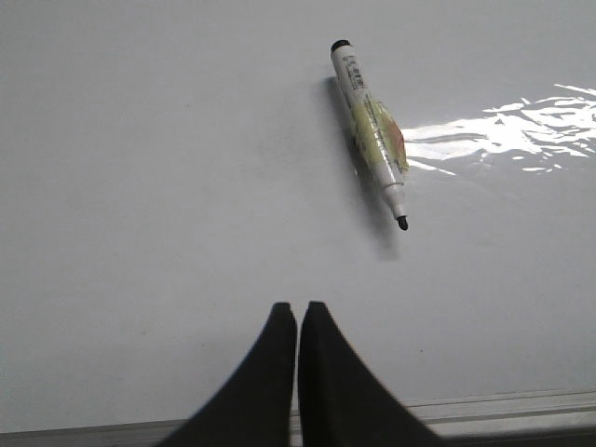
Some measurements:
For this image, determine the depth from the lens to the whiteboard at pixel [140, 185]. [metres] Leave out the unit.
0.296
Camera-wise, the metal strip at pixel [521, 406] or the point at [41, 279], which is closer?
metal strip at pixel [521, 406]
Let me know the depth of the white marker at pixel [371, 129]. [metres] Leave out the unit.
0.269
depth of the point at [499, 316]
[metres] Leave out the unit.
0.252
